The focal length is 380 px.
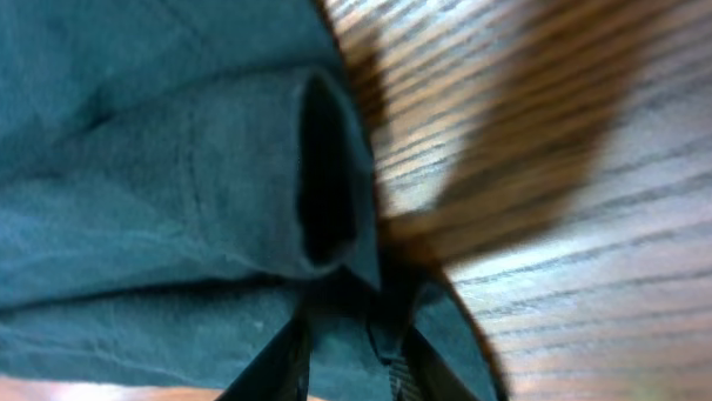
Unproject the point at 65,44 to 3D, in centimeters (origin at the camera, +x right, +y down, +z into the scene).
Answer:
(-6.8, -3.7, 8.7)

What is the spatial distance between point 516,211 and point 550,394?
70 millimetres

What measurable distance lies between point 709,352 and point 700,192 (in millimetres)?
45

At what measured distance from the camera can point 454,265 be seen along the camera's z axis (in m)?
0.09

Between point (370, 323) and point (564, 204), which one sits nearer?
point (564, 204)

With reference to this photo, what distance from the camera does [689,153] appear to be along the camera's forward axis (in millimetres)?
62

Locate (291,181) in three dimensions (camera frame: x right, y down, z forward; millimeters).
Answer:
(-13, -4, 79)

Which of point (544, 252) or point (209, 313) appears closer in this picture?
point (544, 252)

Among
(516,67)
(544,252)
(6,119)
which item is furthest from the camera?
(6,119)

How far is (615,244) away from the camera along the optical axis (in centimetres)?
7.6

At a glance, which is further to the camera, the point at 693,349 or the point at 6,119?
the point at 6,119

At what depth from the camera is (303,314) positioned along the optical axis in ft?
0.34

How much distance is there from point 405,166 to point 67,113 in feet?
0.30

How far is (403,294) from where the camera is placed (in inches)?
3.70

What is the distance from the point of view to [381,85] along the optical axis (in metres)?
0.07

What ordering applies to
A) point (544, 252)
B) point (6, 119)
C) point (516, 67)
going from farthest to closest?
1. point (6, 119)
2. point (544, 252)
3. point (516, 67)

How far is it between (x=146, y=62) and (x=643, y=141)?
0.10m

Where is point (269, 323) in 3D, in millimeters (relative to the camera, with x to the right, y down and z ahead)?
(-25, 36, 109)

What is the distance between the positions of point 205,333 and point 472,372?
84 millimetres

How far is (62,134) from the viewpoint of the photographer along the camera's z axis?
0.338 ft

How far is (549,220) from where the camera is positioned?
0.08 m

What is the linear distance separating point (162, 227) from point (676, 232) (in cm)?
11.3

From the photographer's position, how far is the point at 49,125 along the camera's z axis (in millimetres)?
103
